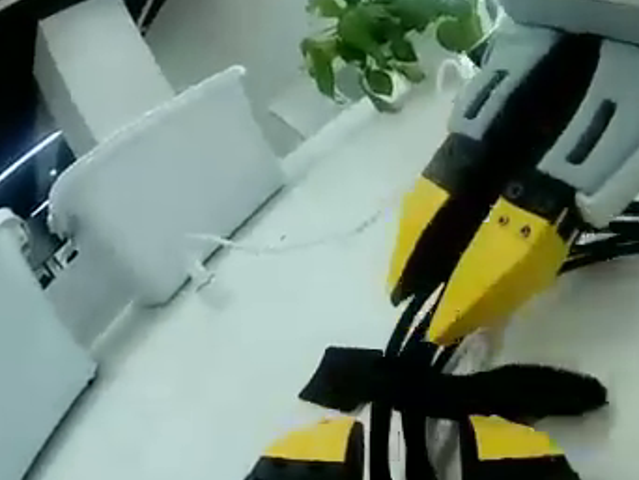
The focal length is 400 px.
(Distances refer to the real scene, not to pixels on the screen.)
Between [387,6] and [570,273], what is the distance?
0.690 m

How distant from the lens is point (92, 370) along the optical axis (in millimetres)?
498

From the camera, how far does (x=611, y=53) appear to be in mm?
93

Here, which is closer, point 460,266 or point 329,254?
point 460,266

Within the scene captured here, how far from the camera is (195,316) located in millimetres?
432

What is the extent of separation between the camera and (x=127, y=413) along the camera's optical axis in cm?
32.9

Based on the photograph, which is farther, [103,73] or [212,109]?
[103,73]

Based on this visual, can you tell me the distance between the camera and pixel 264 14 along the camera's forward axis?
2.844 m

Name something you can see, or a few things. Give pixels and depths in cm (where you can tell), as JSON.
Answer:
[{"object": "potted plant", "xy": [382, 27], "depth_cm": 64.8}, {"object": "thin white wire", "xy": [260, 249]}, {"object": "white desktop", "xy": [234, 391], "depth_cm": 24.4}, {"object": "black Velcro strap", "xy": [522, 387], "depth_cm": 10.3}]

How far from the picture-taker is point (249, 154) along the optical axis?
67.9 cm

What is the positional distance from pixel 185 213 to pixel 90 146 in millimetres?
2494

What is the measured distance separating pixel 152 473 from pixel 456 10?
0.833 m

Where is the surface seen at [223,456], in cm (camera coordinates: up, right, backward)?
(-11.9, -6.0, -19.3)

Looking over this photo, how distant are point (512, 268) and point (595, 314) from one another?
0.173 feet

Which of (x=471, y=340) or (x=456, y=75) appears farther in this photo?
(x=456, y=75)

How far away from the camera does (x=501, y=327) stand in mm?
148

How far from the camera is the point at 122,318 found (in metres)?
0.760

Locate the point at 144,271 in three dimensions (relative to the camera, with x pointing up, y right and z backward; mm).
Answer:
(-47, -263, -545)
